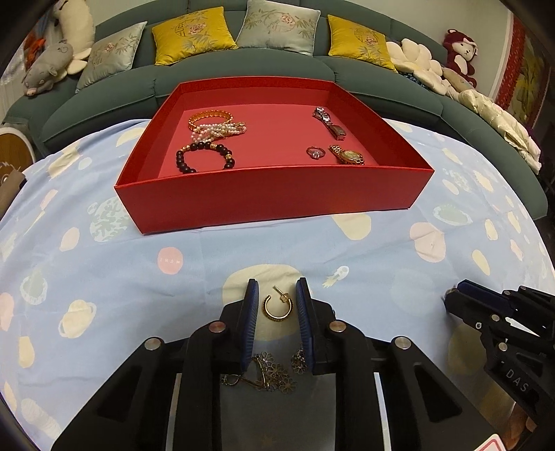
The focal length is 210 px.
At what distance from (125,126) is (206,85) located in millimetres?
147

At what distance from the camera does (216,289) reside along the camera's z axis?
12.4 cm

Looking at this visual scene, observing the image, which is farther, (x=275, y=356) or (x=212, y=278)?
(x=212, y=278)

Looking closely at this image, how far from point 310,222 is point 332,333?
95 millimetres

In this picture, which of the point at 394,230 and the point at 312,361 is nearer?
the point at 312,361

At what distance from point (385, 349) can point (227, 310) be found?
73mm

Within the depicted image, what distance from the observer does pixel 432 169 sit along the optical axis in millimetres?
144

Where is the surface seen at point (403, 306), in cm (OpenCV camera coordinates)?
(8.6, 5.0, 12.5)

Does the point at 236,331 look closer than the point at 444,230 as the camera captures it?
Yes

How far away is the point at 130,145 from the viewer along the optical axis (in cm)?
21.1

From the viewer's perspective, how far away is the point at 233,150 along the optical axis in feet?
0.68

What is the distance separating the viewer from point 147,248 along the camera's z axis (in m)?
0.13

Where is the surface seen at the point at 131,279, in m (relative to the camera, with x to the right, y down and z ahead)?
(-0.100, 0.032, 0.120)

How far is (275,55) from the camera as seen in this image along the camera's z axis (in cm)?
68.1

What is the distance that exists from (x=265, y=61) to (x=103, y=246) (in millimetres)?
844

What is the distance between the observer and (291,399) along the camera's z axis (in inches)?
3.52

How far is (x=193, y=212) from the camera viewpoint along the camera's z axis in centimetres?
13.3

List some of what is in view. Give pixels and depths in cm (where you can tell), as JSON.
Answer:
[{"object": "gold hoop earring", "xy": [278, 307]}, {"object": "red tray", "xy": [271, 194], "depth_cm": 13.5}, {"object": "pearl bracelet", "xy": [222, 130]}, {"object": "green sofa", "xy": [243, 66], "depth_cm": 61.2}, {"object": "dark bead bracelet", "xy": [201, 154]}, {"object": "gold bangle", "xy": [208, 114]}]
